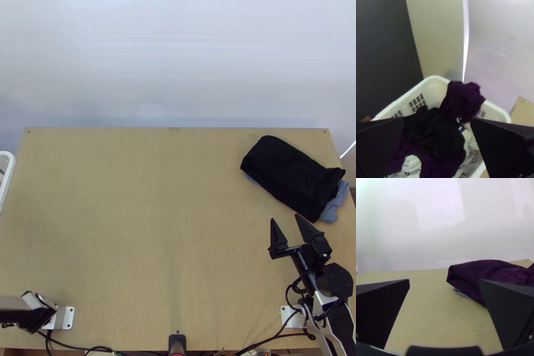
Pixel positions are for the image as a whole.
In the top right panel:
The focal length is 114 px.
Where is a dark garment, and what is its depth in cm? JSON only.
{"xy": [461, 102], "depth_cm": 43.3}
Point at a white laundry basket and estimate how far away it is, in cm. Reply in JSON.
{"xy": [436, 79], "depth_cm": 53.1}
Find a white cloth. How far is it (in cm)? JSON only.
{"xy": [411, 164], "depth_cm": 39.5}
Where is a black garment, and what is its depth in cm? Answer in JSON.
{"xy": [431, 132], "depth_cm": 45.6}
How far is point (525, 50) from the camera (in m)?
0.365
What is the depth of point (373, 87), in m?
0.869
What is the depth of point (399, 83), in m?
1.077
